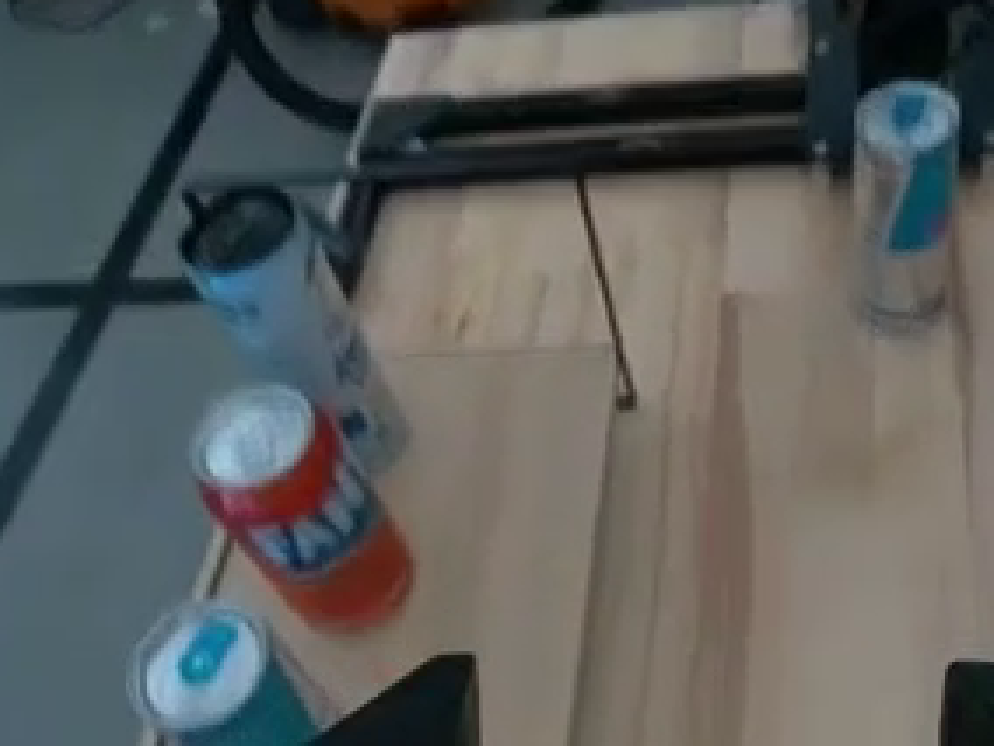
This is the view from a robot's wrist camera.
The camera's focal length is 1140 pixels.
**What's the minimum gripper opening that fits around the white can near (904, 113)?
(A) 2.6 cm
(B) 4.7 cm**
(B) 4.7 cm

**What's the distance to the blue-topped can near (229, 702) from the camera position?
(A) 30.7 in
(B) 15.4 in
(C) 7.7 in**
(B) 15.4 in

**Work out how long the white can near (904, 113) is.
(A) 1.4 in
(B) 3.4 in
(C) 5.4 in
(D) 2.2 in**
(C) 5.4 in

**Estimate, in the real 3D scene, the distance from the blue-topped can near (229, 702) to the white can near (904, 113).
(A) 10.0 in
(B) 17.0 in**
(B) 17.0 in

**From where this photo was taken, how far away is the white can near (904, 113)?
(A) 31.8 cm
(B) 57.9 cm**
(B) 57.9 cm

